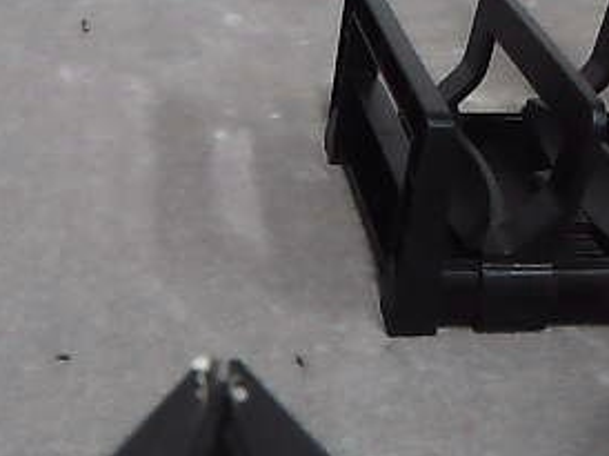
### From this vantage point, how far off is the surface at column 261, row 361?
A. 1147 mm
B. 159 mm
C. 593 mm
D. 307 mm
D.

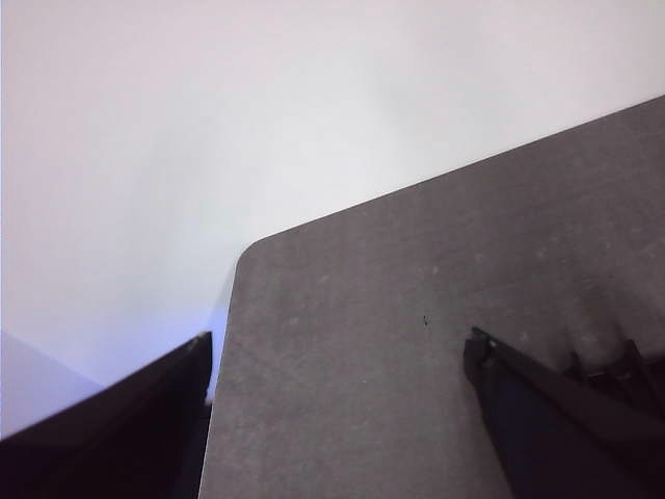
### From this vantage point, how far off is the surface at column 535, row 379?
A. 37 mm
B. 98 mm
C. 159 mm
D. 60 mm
B.

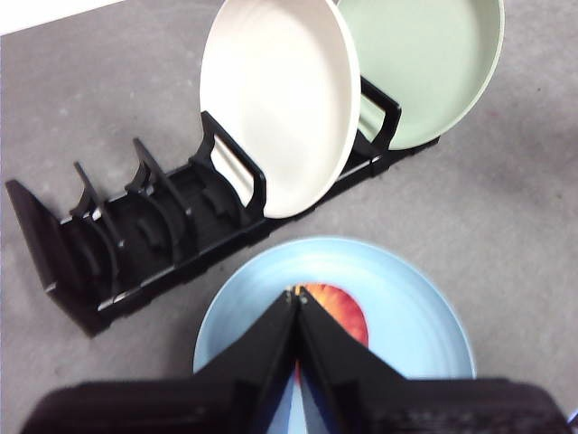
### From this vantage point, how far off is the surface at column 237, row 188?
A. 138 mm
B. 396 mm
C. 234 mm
B.

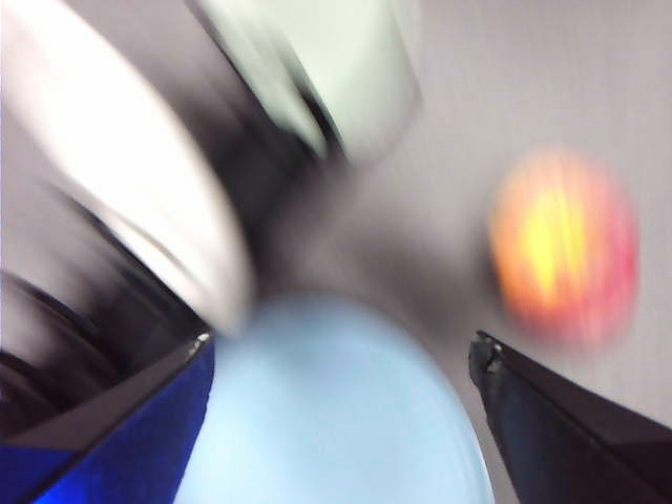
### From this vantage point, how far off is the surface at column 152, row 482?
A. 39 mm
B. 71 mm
B.

